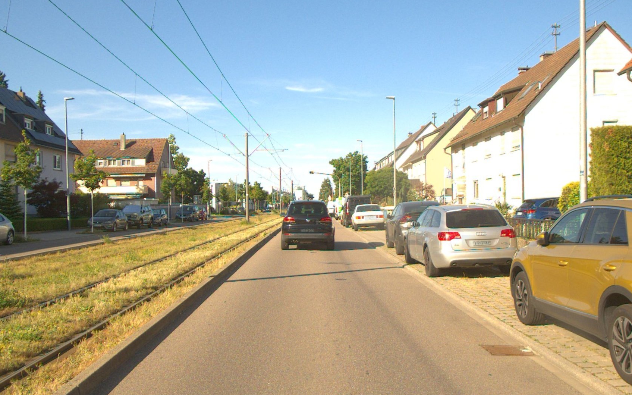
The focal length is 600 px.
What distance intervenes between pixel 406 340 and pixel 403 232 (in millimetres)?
11159

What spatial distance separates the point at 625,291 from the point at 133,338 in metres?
4.77

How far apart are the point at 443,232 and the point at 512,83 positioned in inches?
1485

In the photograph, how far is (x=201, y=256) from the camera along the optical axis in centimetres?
1758

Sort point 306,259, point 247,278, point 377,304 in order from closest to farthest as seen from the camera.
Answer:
1. point 377,304
2. point 247,278
3. point 306,259

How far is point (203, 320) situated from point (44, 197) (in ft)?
138

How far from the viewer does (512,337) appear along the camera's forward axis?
23.4 feet

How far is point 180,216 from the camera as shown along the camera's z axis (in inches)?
2516

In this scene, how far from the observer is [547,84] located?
33618 millimetres

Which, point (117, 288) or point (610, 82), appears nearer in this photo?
point (117, 288)

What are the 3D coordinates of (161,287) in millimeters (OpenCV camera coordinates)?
(-2940, 1630, 11403)

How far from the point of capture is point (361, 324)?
7.81m

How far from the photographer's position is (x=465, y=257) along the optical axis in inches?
467

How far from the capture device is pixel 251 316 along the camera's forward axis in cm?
824

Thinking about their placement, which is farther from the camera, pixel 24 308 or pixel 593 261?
pixel 24 308

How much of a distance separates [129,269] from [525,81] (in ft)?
111

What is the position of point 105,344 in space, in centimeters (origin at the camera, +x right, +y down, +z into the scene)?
(-226, 151, 644)

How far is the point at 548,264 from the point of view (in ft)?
22.7

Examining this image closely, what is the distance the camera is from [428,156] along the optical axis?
62.7m

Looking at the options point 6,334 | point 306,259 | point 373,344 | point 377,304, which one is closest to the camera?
point 373,344

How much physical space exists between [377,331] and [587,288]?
2.50 m

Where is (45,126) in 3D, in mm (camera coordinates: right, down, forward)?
(-24181, -6039, 53790)
